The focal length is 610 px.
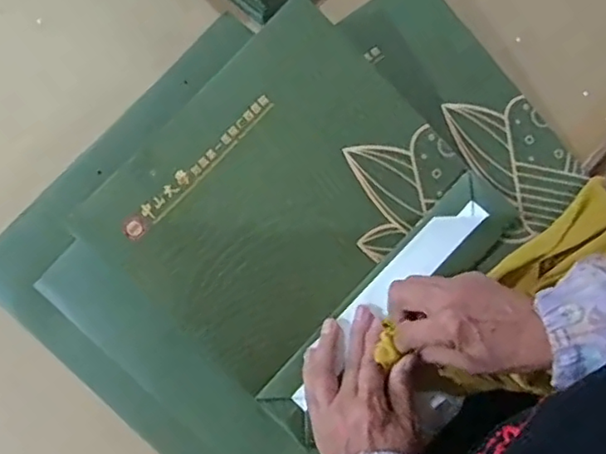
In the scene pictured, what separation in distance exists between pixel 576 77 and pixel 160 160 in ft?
1.661

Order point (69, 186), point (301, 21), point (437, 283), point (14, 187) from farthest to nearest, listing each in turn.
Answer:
point (14, 187)
point (69, 186)
point (301, 21)
point (437, 283)

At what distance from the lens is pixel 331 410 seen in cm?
45.7

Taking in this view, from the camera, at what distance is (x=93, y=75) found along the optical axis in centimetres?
65.6

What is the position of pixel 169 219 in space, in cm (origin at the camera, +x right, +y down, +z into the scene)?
(-11.0, -0.6, 51.5)

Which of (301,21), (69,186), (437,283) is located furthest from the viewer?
(69,186)

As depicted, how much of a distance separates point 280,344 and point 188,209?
0.450 feet

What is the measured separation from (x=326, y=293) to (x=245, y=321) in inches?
2.87

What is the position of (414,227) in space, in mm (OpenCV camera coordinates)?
(96, 0, 518)

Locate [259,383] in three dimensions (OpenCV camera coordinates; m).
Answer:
(-0.035, 0.128, 0.496)

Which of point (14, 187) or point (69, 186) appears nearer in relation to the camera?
point (69, 186)

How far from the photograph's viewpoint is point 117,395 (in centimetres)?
50.8

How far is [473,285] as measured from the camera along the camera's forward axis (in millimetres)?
444

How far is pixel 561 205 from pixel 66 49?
51.3 cm

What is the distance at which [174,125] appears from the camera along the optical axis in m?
0.510

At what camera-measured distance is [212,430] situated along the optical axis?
1.621 feet

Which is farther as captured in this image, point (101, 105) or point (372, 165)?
point (101, 105)

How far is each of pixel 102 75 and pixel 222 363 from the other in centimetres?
34.2

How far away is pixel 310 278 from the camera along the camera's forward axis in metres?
0.523

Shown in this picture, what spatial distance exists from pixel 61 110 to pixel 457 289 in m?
0.452

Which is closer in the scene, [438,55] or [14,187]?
[438,55]

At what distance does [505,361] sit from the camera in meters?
0.414

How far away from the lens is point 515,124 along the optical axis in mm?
534
